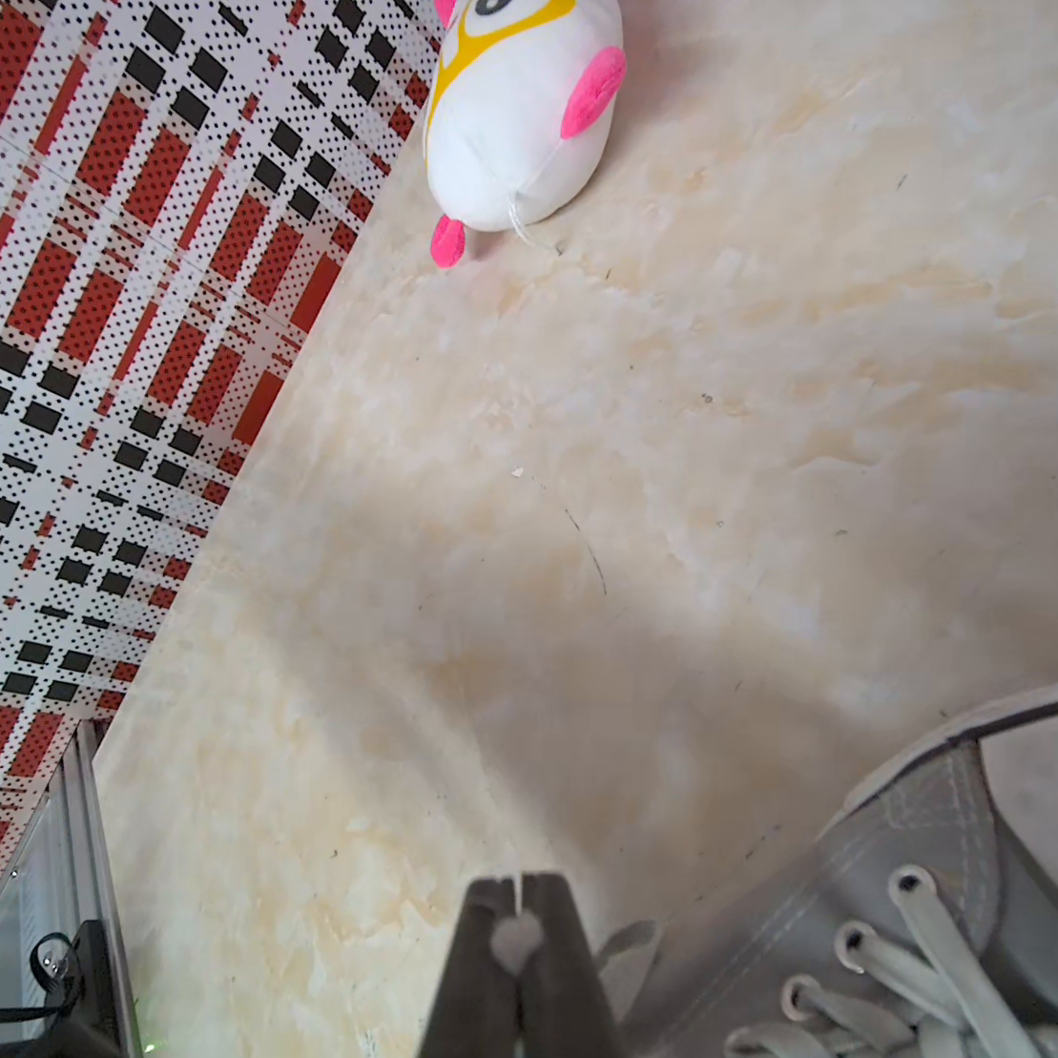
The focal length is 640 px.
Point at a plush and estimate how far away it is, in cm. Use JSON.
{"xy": [533, 57], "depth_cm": 29.5}
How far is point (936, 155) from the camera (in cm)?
22.6
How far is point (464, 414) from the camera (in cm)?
36.2
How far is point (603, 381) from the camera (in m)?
0.298
